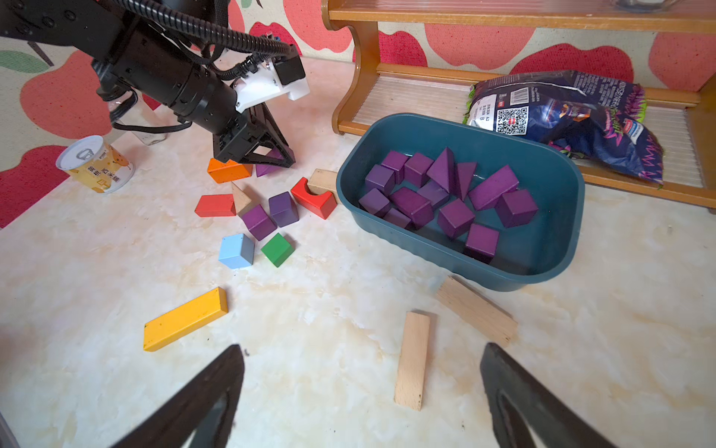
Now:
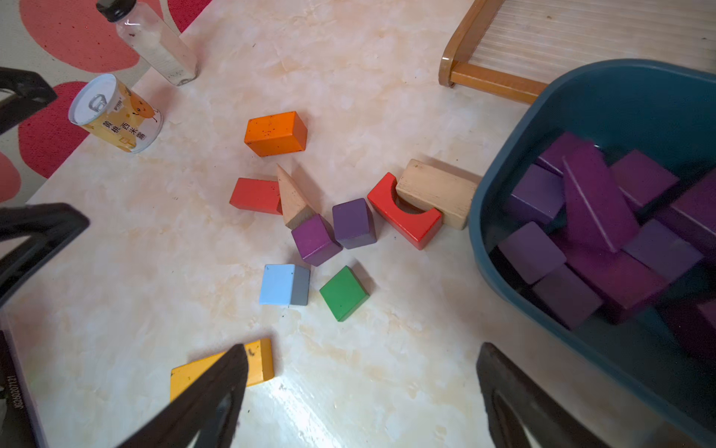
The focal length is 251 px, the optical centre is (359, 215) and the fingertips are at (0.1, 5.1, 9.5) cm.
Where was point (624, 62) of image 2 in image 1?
[400, 114]
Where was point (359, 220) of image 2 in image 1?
[285, 203]
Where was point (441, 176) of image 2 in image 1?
[332, 175]
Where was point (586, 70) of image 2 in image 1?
[386, 118]
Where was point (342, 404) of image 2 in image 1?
[276, 314]
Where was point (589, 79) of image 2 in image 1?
[389, 122]
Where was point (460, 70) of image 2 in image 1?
[344, 124]
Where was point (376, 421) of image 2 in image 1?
[298, 317]
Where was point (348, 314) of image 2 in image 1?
[280, 261]
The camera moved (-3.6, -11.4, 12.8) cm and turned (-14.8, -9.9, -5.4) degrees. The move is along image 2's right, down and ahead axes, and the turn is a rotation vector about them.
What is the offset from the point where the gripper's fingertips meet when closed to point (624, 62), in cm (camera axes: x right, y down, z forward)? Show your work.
Same point in image 1: (400, 114)
Lens distortion: small
Without the rotation = (400, 114) rotated by (14.8, 9.9, 5.4) degrees = (472, 27)
Shift in x = 472 − 624 = -152 px
Pixels from centre = 472 − 359 = 113 px
Depth = (focal length × move right − pixels from centre × move ahead) ÷ shift = (251 × (-3.6) − 113 × 12.8) ÷ (-152) = (-903.6 − 1446.4) ÷ (-152) = -2350 ÷ (-152) = 15.5 cm
Right of the camera ≈ 16.4 cm
Down from the camera ≈ -8.8 cm
From the fingertips = (right, down, depth) − fingertips = (16.4, -8.8, 15.5) − (0.1, 5.1, 9.5) = (16.3, -13.9, 6.0) cm
Would closing now pinch that exact spot? no
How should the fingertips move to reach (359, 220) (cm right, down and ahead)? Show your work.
Same point in image 1: (285, 203)
Lens distortion: small
Without the rotation = (285, 203) rotated by (14.8, 9.9, 5.4) degrees = (333, 132)
Shift in y = 132 − 220 = -88 px
Pixels from centre = 132 − 215 = -83 px
Depth = (focal length × move down − pixels from centre × move ahead) ÷ shift = (251 × (-11.4) − (-83) × 12.8) ÷ (-88) = (-2861.4 − (-1062.4)) ÷ (-88) = -1799 ÷ (-88) = 20.4 cm
Right of the camera = (x − centre x) × depth ÷ focal length = (359 − 359) × 20.4 ÷ 251 = 0.0 cm
Down from the camera = (y − centre y) × depth ÷ focal length = (220 − 215) × 20.4 ÷ 251 = 0.4 cm
From the fingertips = (right, down, depth) − fingertips = (0.0, 0.4, 20.4) − (0.1, 5.1, 9.5) = (-0.1, -4.7, 10.9) cm
Would closing now pinch that exact spot? no
